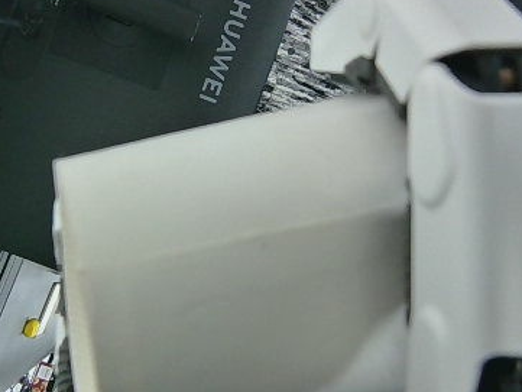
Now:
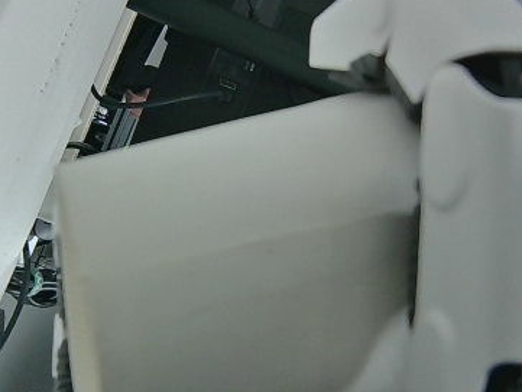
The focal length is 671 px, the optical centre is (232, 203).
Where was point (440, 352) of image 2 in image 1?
moved
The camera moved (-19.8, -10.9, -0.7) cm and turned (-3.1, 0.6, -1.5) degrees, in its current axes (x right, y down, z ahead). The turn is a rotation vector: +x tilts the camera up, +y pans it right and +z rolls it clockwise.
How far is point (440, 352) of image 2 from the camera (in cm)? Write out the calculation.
Same point in image 1: it moved, so can't triangulate
Depth ≈ 9.3 cm
